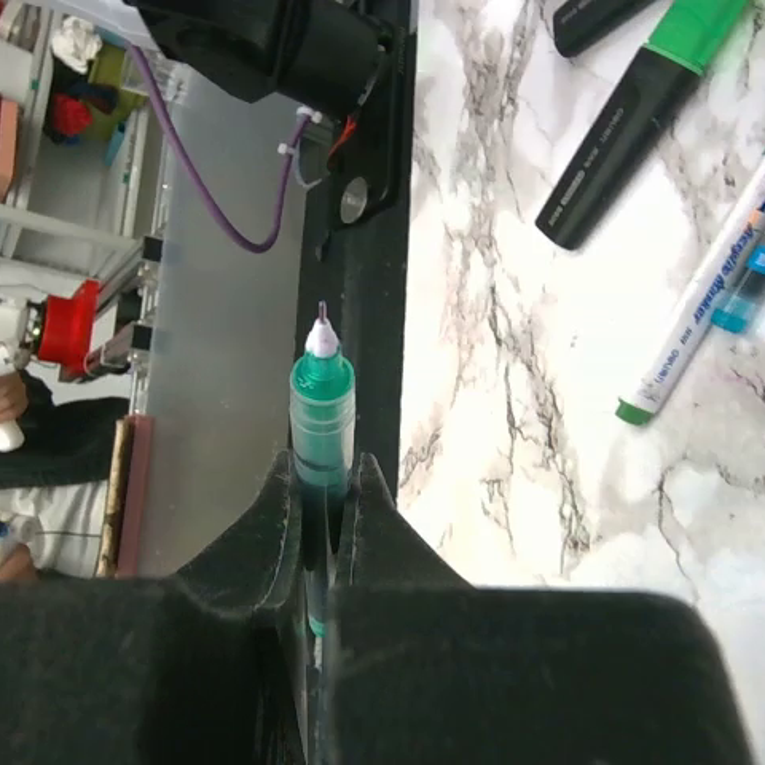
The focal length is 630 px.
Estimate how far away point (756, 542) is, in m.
0.184
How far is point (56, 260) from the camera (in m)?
2.263
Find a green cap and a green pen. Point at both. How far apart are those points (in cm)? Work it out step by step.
Green cap: at (692, 31), depth ≈ 20.8 cm
Green pen: at (666, 67), depth ≈ 21.4 cm
Gap across the image ≈ 1.1 cm
Depth gap = 21.4 − 20.8 = 0.6 cm
Total distance = √(gap across the image² + depth gap²) = √(1.1² + 0.6²) = 1.3 cm
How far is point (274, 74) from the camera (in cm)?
36.1
